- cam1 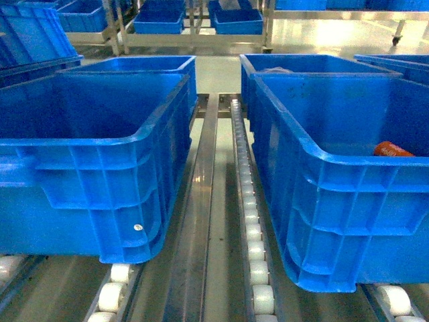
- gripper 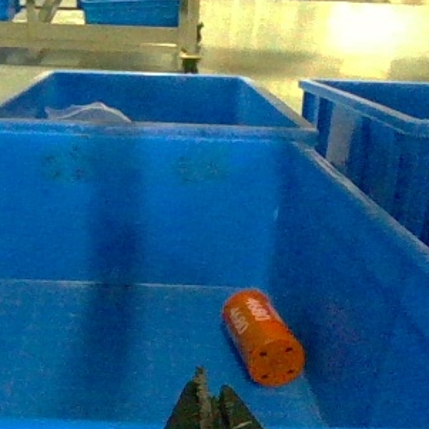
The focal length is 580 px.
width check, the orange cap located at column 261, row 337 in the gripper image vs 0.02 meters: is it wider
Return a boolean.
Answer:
True
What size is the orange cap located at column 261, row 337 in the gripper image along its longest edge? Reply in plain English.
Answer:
Around 0.084 meters, longest side.
